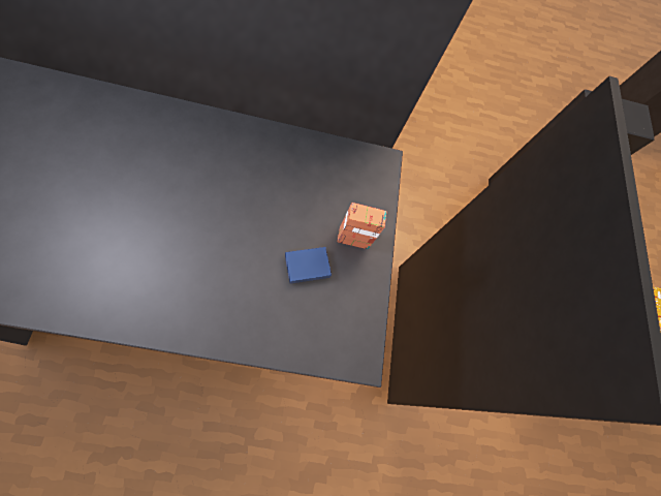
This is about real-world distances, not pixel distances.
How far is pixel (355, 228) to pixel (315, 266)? around 5.1 in
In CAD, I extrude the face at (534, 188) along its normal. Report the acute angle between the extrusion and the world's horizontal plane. around 0 deg
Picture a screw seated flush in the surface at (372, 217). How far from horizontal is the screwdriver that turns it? around 90 deg
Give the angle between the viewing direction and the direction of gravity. around 23 deg
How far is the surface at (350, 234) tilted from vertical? around 0 deg
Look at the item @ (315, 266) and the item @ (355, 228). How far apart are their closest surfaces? around 1.5 in
